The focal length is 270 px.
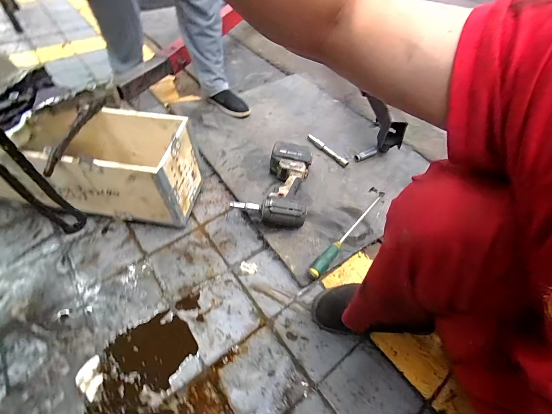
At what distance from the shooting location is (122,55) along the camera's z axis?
105.3cm

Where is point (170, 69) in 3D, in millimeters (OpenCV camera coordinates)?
(-408, -531, 1061)

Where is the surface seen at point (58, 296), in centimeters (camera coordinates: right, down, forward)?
(-49.7, 20.4, 62.8)

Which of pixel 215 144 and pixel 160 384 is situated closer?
pixel 160 384

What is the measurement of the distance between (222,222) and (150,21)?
1579mm

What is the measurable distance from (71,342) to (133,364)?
0.145 metres

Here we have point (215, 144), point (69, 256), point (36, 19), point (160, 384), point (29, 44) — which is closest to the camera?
point (160, 384)

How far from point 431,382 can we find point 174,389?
51.0 centimetres

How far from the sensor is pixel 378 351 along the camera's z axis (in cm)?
58.2

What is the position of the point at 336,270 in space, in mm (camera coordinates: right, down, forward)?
(152, 159, 688)

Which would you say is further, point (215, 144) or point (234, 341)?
point (215, 144)

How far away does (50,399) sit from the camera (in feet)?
1.676

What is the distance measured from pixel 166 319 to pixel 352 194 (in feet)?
1.977

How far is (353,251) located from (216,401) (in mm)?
444

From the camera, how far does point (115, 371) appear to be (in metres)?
0.536

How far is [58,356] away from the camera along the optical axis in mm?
552

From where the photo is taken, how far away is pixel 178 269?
0.672 metres

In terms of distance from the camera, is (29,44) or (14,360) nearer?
(14,360)

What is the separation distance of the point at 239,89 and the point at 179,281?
0.964 meters

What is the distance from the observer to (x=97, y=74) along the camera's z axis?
47.47 inches

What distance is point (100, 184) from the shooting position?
2.029 ft

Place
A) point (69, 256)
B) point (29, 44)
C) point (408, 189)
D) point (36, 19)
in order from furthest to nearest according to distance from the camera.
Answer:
point (36, 19) → point (29, 44) → point (69, 256) → point (408, 189)

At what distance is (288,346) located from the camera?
0.581m
